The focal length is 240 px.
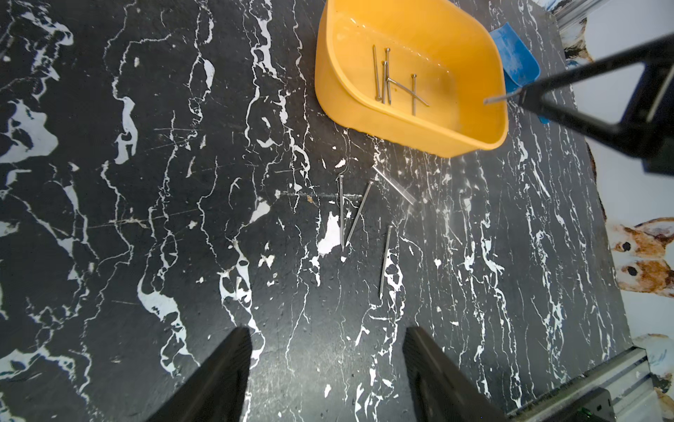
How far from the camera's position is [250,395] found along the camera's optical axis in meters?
0.189

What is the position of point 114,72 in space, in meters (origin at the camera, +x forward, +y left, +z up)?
(0.186, 0.170, 0.099)

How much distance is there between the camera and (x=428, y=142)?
0.259 m

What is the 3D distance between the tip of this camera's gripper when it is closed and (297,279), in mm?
127

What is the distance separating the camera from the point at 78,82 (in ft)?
0.578

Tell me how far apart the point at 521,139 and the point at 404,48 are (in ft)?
0.890

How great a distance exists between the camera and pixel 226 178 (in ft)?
0.681

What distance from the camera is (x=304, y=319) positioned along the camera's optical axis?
215 millimetres

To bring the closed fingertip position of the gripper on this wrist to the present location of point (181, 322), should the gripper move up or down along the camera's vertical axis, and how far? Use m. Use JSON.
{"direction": "down", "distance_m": 0.032}

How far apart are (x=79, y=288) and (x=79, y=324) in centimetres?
2.2

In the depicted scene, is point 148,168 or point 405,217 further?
point 405,217

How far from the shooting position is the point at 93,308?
16.0 centimetres

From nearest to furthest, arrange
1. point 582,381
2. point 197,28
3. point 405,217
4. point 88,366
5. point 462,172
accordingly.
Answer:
1. point 88,366
2. point 197,28
3. point 405,217
4. point 462,172
5. point 582,381

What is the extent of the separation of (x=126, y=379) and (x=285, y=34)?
1.030 feet

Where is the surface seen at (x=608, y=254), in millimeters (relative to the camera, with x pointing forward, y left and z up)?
(484, -576, -92)

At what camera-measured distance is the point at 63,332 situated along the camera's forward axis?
152 mm

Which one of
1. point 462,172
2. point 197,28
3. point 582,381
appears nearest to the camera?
point 197,28

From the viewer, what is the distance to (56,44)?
174 millimetres

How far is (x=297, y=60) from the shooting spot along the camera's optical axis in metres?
0.256

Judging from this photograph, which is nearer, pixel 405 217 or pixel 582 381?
pixel 405 217

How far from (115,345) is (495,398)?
1.324 ft

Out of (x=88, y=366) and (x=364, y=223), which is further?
(x=364, y=223)

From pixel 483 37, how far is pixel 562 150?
33.7cm

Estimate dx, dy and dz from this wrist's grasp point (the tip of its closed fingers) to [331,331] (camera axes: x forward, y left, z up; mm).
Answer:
(128, -2, -61)

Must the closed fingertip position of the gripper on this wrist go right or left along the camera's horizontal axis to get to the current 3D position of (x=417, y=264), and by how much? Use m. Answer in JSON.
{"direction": "right", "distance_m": 0.105}

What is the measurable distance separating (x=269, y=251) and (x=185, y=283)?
0.220 ft

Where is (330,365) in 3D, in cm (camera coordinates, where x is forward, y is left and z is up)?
(21.8, -0.1, -13.8)
